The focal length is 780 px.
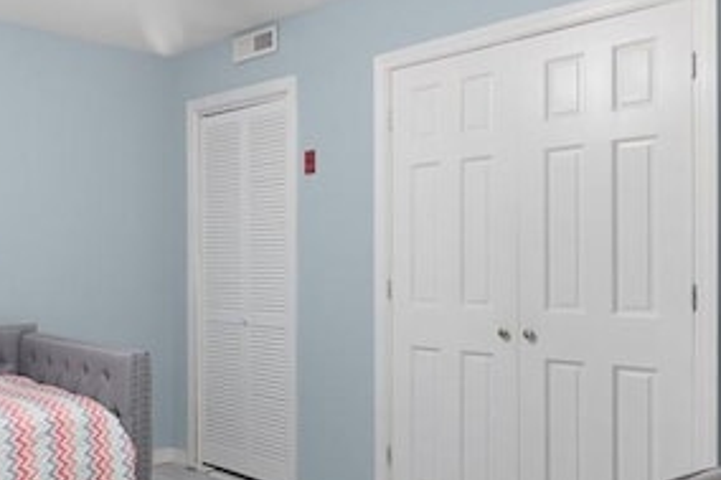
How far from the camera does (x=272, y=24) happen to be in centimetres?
396

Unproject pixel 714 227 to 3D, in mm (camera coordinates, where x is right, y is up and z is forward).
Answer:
(1069, 30, 2611)

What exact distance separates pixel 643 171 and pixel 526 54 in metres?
0.63

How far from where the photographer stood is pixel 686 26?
8.87 ft

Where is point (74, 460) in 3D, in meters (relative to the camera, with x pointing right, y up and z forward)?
(-1.08, -0.83, 2.77)

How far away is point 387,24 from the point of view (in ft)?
11.5

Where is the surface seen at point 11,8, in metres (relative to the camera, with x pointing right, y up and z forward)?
(-1.68, 1.11, 3.61)

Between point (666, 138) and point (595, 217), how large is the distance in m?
0.33

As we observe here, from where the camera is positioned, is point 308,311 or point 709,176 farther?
point 308,311

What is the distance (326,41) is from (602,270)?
1.69m

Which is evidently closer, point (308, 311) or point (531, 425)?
point (531, 425)

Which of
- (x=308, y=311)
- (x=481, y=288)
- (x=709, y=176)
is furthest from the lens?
(x=308, y=311)

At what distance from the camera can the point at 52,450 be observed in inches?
107

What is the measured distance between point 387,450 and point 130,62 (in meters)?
2.59

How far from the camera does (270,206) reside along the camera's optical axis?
4.00m

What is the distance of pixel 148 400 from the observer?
306 cm

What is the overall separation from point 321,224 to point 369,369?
0.73m

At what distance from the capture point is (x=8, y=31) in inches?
150

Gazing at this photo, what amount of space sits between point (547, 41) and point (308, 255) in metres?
1.44

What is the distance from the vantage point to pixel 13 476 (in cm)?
259

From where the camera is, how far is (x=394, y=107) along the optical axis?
11.3 ft

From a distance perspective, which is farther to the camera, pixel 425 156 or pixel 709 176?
pixel 425 156

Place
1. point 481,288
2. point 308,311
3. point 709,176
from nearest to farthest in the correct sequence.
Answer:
1. point 709,176
2. point 481,288
3. point 308,311
